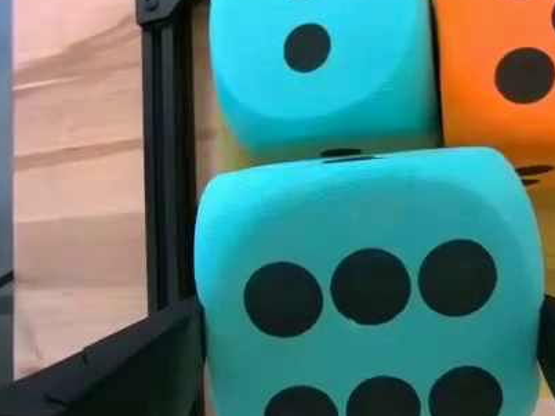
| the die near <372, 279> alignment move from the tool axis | 0.001 m to the left / 0.012 m up. |
